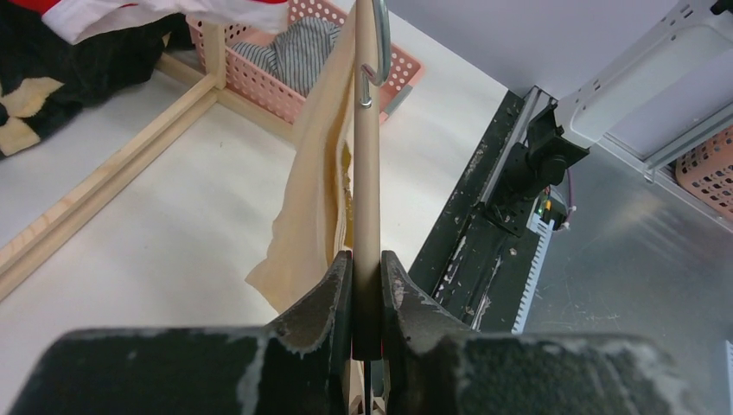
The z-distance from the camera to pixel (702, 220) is 0.761 meters.
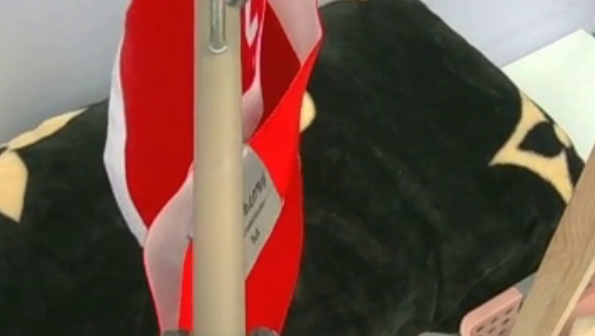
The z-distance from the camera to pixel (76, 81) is 0.610 meters.
